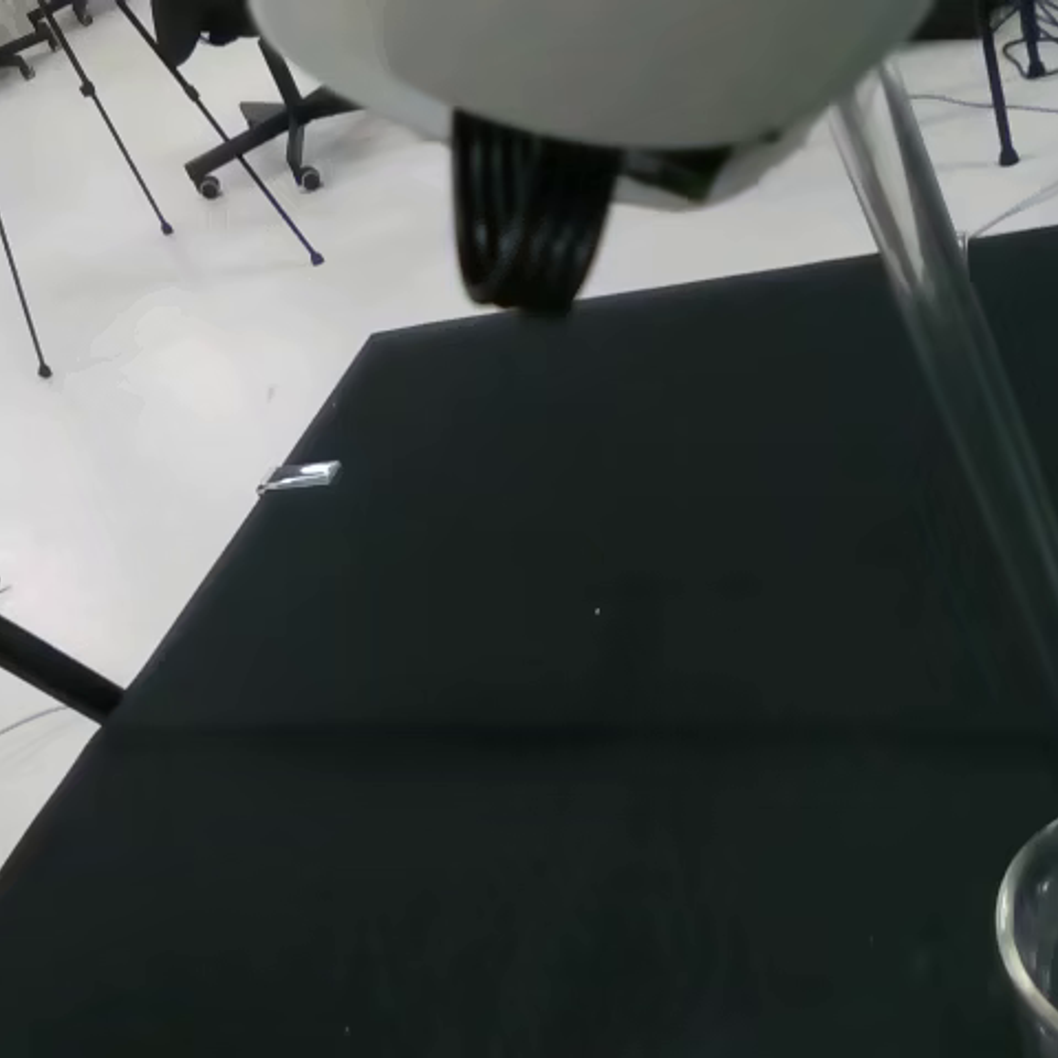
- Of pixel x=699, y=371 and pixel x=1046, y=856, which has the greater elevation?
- Pixel x=1046, y=856 is higher.
